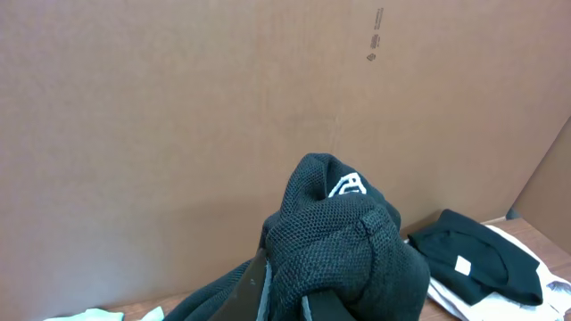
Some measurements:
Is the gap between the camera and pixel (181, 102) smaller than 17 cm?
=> No.
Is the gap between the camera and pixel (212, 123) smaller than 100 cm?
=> Yes.
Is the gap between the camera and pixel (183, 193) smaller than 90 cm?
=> Yes.
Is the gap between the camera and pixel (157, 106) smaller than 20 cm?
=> No.
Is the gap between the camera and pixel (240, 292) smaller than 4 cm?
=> No.
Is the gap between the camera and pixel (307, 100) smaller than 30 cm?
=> No.
